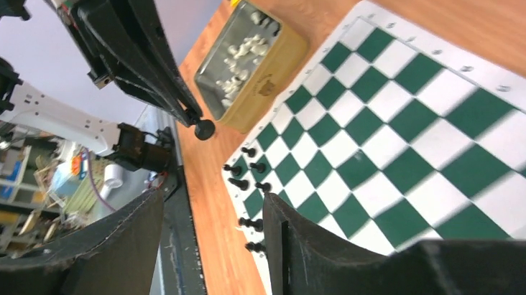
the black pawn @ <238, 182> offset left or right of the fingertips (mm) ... 28 right
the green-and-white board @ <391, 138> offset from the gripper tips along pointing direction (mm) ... 141
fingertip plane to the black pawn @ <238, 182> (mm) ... 195
